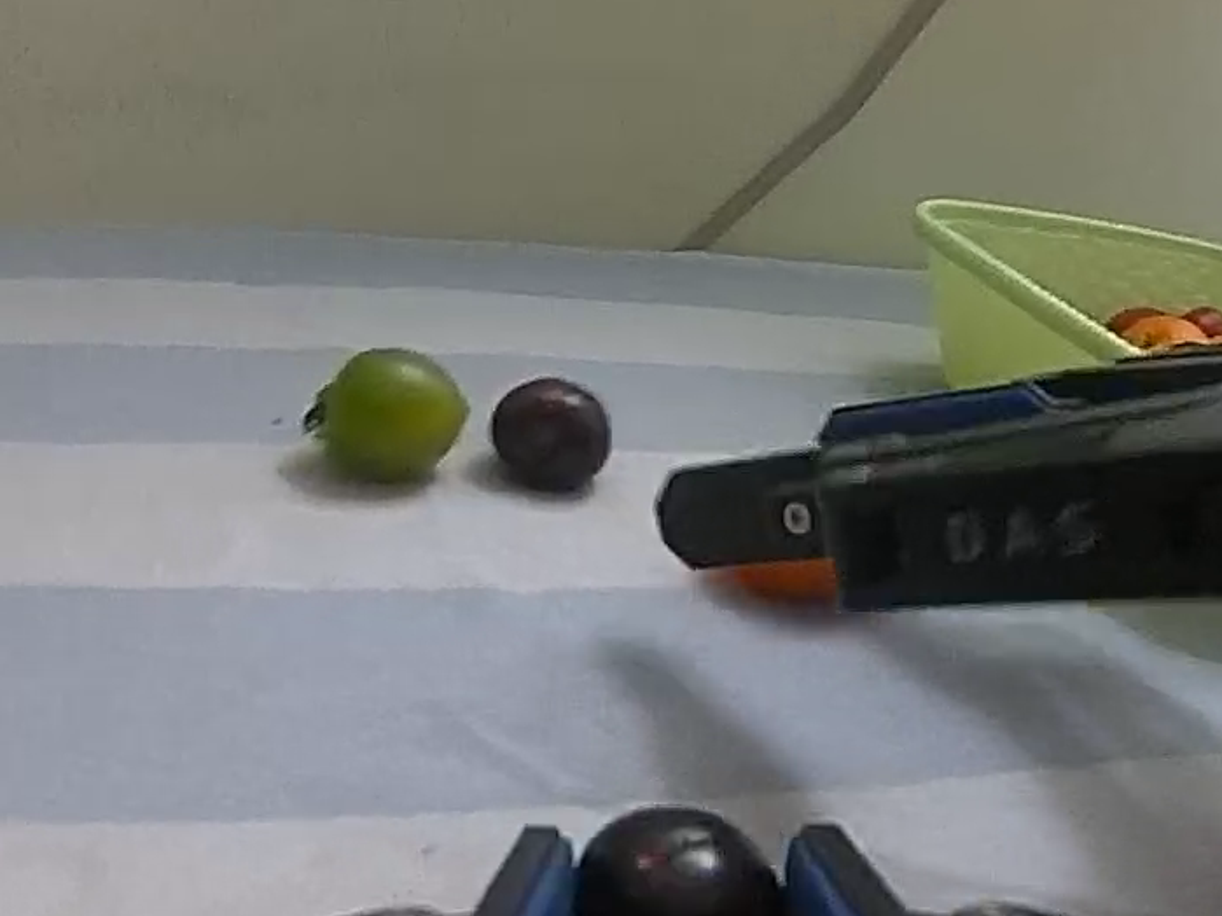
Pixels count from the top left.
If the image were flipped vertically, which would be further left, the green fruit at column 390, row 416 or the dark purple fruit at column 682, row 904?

The green fruit.

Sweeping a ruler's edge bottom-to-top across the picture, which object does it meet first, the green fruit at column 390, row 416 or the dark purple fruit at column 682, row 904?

The dark purple fruit.

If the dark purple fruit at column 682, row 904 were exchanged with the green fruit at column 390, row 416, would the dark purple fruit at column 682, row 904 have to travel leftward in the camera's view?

Yes.

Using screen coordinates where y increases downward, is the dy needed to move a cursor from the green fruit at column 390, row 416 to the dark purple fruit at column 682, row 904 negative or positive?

Positive.

